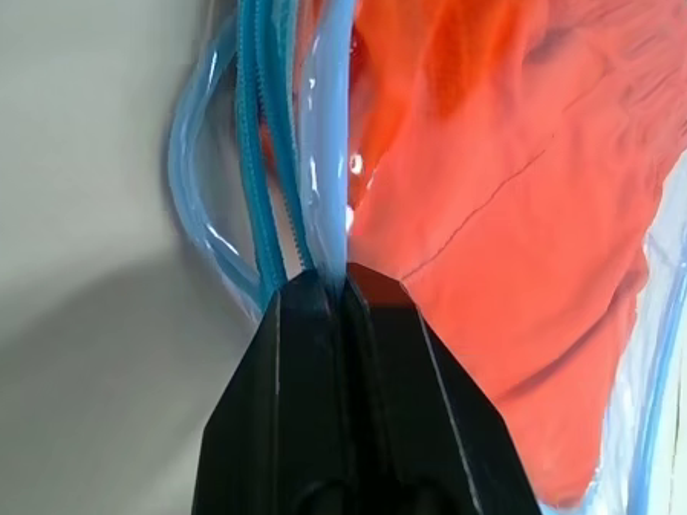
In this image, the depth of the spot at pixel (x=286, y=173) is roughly 9.1 cm.
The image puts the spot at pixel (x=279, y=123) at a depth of 9.1 cm.
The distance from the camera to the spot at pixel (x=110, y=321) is 10.5 cm.
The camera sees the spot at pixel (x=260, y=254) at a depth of 9.9 cm.
